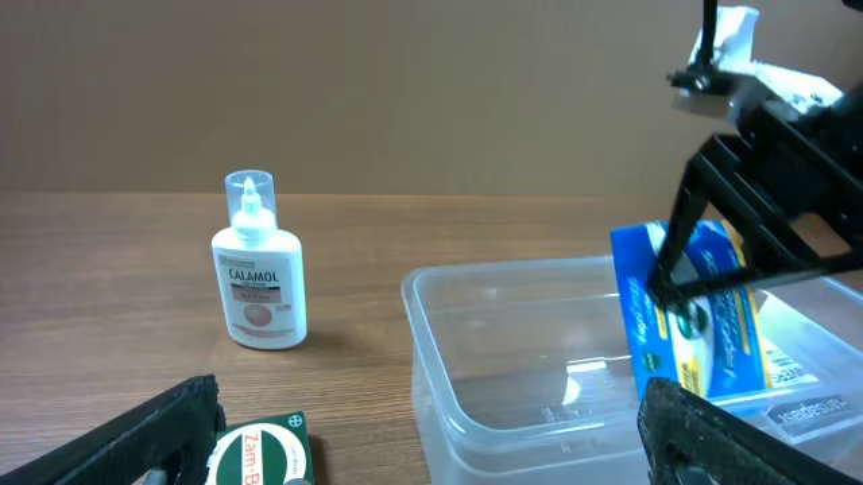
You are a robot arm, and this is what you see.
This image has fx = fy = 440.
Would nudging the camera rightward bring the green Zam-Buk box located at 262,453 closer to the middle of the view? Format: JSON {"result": "no"}
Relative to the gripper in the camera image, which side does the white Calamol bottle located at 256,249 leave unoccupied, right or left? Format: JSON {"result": "right"}
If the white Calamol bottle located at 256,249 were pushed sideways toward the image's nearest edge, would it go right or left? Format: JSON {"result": "left"}
